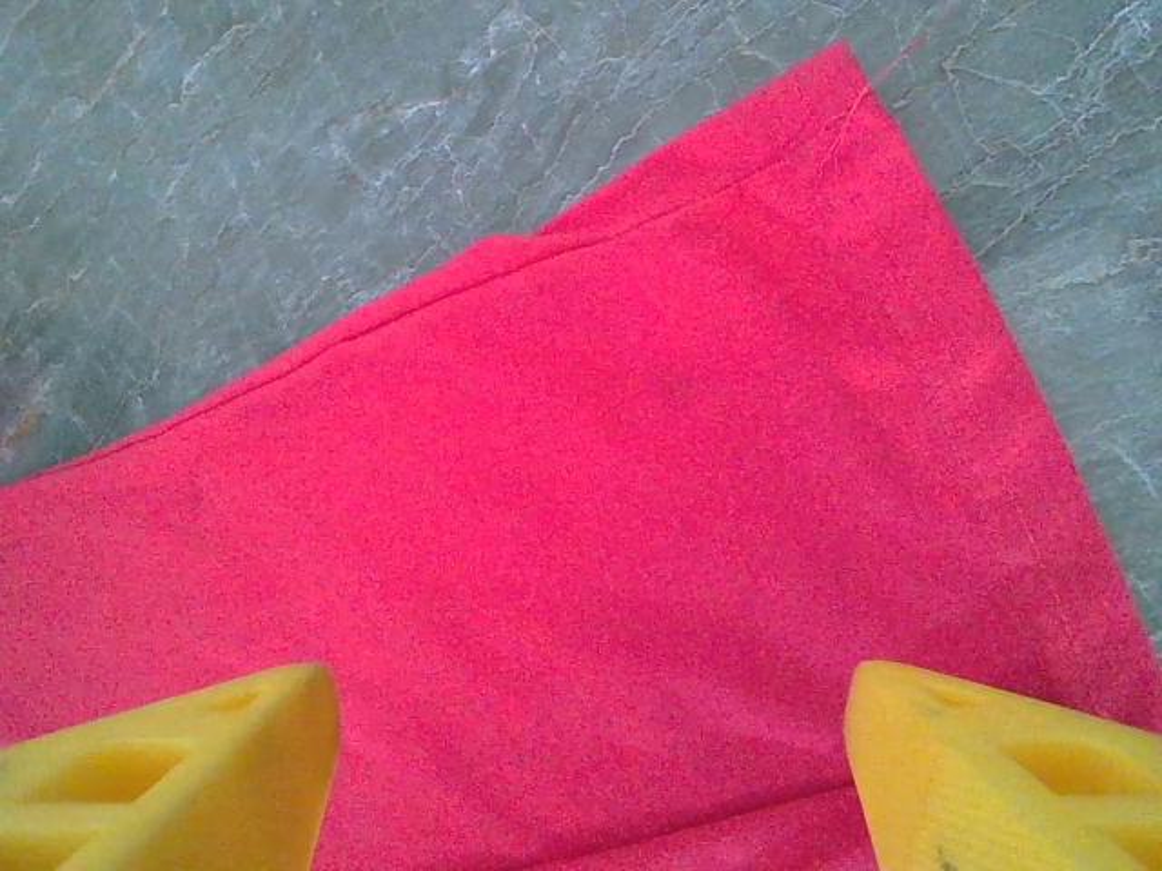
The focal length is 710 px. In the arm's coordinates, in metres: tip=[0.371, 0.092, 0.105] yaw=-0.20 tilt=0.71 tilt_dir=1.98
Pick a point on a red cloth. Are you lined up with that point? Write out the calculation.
Red cloth: at (703, 445)
Where the gripper would land if lowered straight down: (747, 610)
Gap right in the picture ≈ -0.009 m
Gap up in the picture ≈ 0.040 m
Picture right, in the arm's axes = (cos(yaw), sin(yaw)) = (cos(-0.20), sin(-0.20)) = (0.980, -0.199)
Picture up, in the arm's axes = (-sin(yaw), cos(yaw)) = (0.199, 0.980)
Move = gap right × picture right + gap up × picture up = -0.009 × (0.980, -0.199) + 0.040 × (0.199, 0.980) = (-0.001, 0.041) m
New position = tip + move = (0.371, 0.092) + (-0.001, 0.041) = (0.370, 0.133) m
Distance to move = √((-0.001)² + 0.041²) = 0.041 m
Lined up (within 0.02 m)? 0.041 ≥ 0.02, so no
